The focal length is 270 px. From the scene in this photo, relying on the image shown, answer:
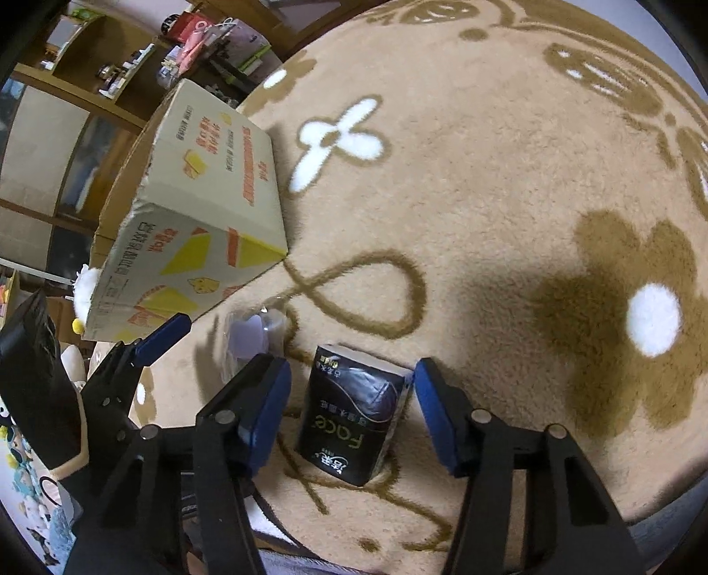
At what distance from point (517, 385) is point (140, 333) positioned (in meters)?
0.310

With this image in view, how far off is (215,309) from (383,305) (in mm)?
157

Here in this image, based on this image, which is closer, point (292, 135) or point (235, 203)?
point (235, 203)

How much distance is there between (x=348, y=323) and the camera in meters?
0.143

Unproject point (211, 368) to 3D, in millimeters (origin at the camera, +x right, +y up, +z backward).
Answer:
(-124, -66, -209)

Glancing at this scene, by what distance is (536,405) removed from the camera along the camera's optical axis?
92 millimetres

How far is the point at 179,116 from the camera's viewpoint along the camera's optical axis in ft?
0.381

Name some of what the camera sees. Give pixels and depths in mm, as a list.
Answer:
- black tissue pack (352,418): 107 mm

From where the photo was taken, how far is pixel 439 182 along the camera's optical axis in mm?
129

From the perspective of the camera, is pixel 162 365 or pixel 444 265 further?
pixel 162 365

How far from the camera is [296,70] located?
0.229 meters

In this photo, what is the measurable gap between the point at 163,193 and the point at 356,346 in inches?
4.87

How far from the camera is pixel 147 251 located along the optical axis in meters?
0.121

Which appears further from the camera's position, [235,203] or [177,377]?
[177,377]

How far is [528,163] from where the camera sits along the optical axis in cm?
10.6

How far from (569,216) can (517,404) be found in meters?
0.090

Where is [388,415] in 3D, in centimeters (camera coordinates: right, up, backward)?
(1.4, -5.0, -10.2)

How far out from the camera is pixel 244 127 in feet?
0.597
